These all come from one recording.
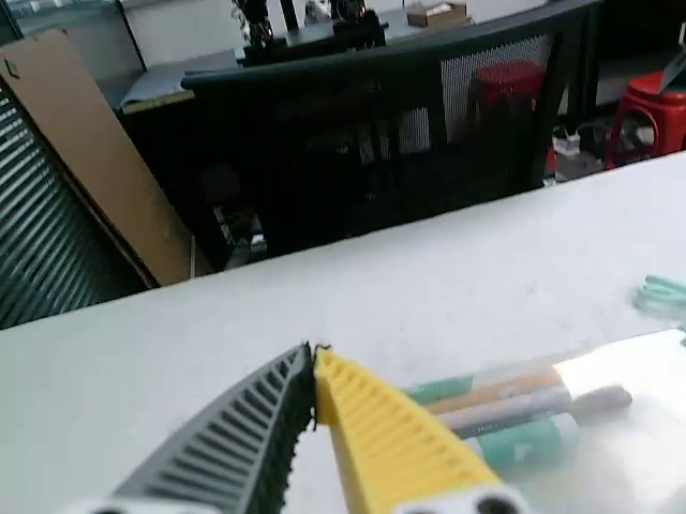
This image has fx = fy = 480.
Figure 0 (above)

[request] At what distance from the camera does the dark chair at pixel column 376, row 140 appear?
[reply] 612 millimeters
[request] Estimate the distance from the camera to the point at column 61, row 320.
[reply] 519 millimeters
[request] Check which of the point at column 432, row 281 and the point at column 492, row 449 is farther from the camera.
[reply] the point at column 432, row 281
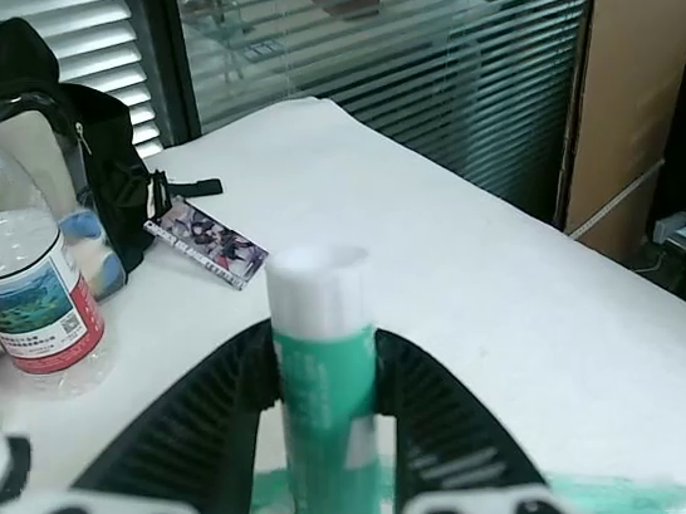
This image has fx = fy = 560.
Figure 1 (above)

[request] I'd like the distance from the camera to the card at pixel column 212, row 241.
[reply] 498 millimeters
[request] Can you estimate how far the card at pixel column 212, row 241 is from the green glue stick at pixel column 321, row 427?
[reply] 389 millimeters
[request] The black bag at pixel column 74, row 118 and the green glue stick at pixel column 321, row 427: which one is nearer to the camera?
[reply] the green glue stick
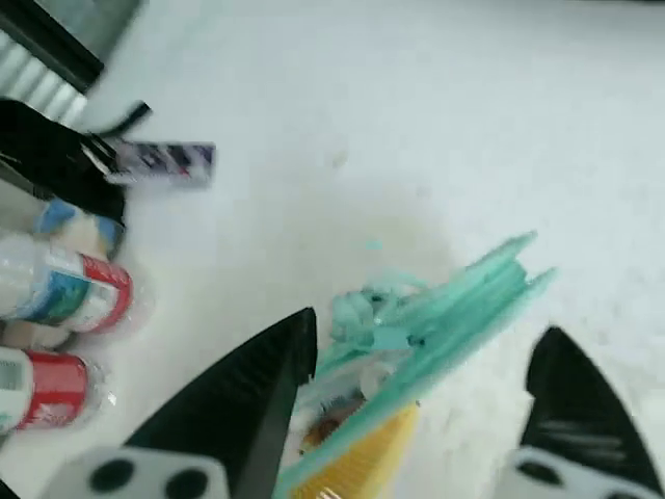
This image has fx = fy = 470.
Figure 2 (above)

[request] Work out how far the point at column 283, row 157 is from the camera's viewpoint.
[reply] 443 millimeters
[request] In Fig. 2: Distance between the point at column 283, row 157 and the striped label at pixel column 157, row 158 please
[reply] 131 millimeters
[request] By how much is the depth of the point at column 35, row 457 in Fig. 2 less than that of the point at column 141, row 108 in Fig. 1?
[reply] 209 millimeters
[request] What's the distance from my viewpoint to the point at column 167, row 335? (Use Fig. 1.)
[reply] 442 millimeters
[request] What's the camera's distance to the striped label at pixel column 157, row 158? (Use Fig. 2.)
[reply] 469 millimeters
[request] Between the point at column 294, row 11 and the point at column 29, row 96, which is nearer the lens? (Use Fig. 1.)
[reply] the point at column 29, row 96
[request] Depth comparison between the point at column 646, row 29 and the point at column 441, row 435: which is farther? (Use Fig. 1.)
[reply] the point at column 646, row 29
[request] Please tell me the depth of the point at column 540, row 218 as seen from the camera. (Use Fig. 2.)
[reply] 342 millimeters
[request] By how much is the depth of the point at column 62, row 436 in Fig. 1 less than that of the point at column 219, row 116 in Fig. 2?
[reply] 111 millimeters
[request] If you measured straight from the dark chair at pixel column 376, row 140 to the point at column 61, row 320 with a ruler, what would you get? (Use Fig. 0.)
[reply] 414 millimeters
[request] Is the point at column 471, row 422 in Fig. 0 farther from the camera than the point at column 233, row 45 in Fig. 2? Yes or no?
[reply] no
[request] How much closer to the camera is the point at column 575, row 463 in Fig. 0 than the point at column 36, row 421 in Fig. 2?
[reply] 49 millimeters
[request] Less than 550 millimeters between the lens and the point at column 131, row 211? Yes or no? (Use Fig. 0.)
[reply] no
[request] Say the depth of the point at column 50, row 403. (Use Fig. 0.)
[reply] 421 millimeters
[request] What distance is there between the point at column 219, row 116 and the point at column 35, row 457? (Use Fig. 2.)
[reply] 363 millimeters
